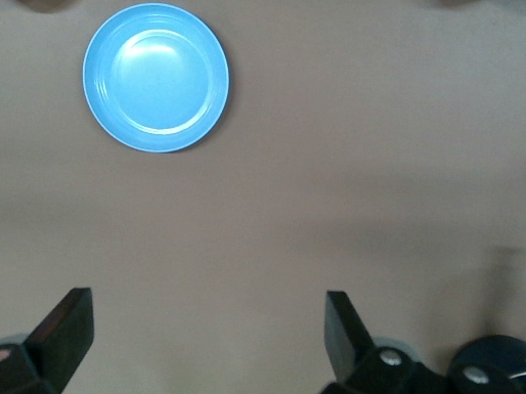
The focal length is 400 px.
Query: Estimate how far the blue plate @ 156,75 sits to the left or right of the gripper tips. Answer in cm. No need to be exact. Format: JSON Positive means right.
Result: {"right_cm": -10}
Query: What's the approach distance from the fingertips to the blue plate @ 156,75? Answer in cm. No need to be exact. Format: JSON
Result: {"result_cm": 40}
